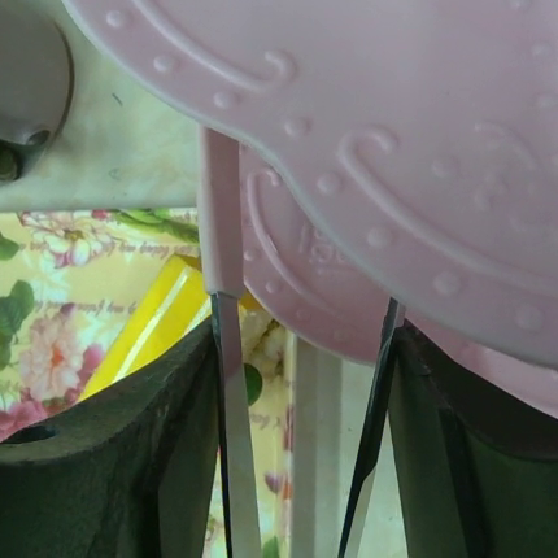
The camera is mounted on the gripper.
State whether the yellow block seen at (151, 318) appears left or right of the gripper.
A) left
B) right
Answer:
A
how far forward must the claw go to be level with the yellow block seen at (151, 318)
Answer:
0.017m
